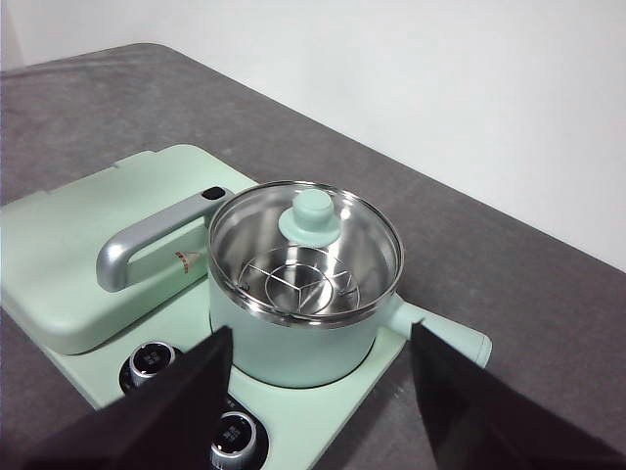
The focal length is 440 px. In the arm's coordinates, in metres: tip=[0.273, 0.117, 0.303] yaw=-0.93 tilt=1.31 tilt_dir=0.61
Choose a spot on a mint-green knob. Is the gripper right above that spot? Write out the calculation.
Mint-green knob: pixel (311, 228)
Going straight down, the gripper lands: below the image
Gap right in the image ~ 0.005 m
Gap up in the image ~ 0.184 m
Image right, in the arm's axes = (cos(yaw), sin(yaw)) = (cos(-0.93), sin(-0.93)) = (0.598, -0.802)
Image up, in the arm's axes = (-sin(yaw), cos(yaw)) = (0.802, 0.598)
Move = gap right * image right + gap up * image up = 0.005 * (0.598, -0.802) + 0.184 * (0.802, 0.598) = (0.151, 0.106) m
Goal = tip + move = (0.273, 0.117) + (0.151, 0.106) = (0.424, 0.223) m
Distance to move = sqrt(0.151**2 + 0.106**2) = 0.184 m
Lined up (within 0.02 m)? 0.184 >= 0.02, so no
